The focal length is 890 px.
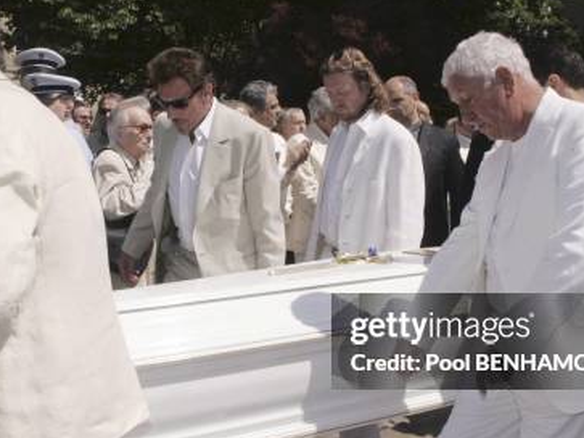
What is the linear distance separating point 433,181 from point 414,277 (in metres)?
1.89

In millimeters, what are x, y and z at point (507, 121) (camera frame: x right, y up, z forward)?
(673, 304, 2826)

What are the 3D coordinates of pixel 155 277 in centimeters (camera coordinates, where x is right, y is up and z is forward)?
(-66, -29, 427)

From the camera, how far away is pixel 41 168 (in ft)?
6.41

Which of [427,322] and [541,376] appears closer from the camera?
[541,376]

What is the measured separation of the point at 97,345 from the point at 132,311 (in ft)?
2.96

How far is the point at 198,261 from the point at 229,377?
107 centimetres

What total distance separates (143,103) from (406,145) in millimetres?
1596

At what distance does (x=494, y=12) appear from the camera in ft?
95.7

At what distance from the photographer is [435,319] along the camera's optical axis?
3100 millimetres

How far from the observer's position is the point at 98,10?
81.6ft

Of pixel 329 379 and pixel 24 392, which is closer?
pixel 24 392

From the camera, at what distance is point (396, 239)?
4244 millimetres

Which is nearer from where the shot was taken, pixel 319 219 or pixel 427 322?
pixel 427 322

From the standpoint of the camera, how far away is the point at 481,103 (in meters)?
2.83

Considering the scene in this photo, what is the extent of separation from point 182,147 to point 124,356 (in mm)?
1985

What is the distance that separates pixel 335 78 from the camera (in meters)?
4.34

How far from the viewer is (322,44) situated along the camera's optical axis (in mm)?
26025

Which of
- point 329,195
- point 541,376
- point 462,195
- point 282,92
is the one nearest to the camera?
point 541,376

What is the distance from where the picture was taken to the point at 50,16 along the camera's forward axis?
80.2 feet

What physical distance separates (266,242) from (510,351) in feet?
5.05

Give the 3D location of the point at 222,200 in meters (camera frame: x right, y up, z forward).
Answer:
(-0.31, 0.08, 3.94)

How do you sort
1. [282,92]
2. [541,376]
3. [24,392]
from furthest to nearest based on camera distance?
1. [282,92]
2. [541,376]
3. [24,392]
